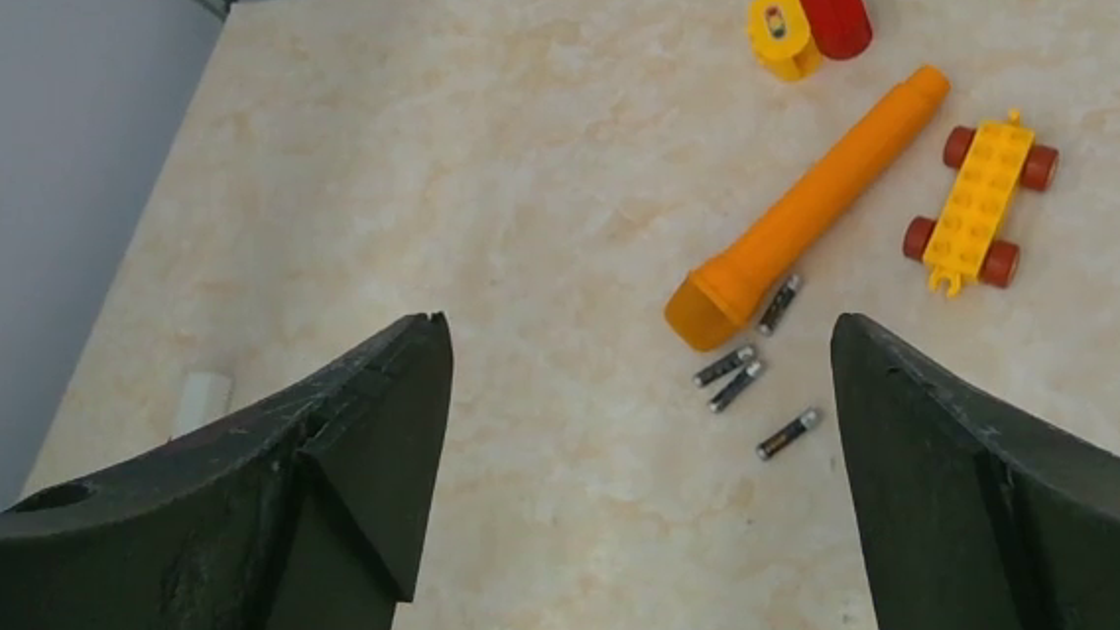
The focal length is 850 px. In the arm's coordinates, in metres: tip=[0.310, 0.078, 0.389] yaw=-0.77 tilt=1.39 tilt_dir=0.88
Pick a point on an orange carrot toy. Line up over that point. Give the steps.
Orange carrot toy: pixel (809, 209)
Going straight down, the gripper lands at: (922, 566)
Gap right in the image: about -0.034 m
Gap up in the image: about 0.204 m
Image right, in the arm's axes = (cos(yaw), sin(yaw)) = (cos(-0.77), sin(-0.77)) = (0.718, -0.696)
Image up, in the arm's axes = (-sin(yaw), cos(yaw)) = (0.696, 0.718)
Move = gap right * image right + gap up * image up = -0.034 * (0.718, -0.696) + 0.204 * (0.696, 0.718) = (0.118, 0.170) m
New position = tip + move = (0.310, 0.078) + (0.118, 0.170) = (0.428, 0.248) m
Distance to move = sqrt(0.118^2 + 0.170^2) = 0.207 m
Lined up to begin with (within 0.02 m)? 0.207 >= 0.02, so no
